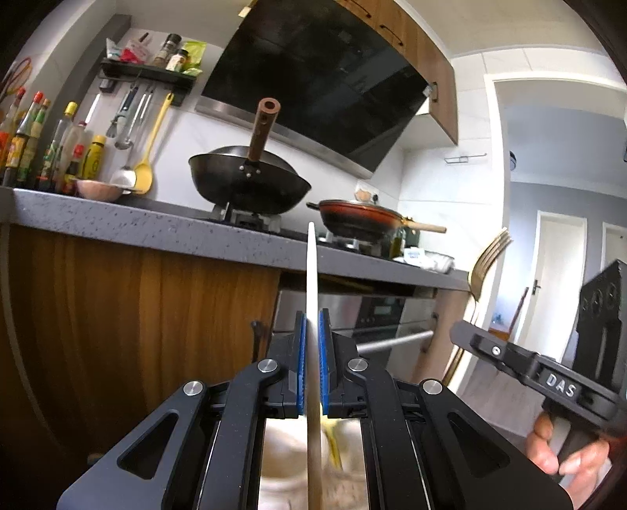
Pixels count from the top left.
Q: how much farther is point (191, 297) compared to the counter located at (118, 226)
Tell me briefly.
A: Roughly 9.7 cm farther from the camera.
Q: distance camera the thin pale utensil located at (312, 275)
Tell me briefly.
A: I'd estimate 15.3 cm.
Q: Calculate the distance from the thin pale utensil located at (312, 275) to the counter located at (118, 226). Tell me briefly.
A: Around 24.6 cm.
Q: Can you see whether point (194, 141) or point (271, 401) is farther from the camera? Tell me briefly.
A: Point (194, 141), by depth.
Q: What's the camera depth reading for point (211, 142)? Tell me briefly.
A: Close to 78.5 cm.
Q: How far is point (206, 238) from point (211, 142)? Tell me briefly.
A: Somewhere around 69.6 cm.
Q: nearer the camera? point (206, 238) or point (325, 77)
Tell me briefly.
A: Going with point (206, 238).
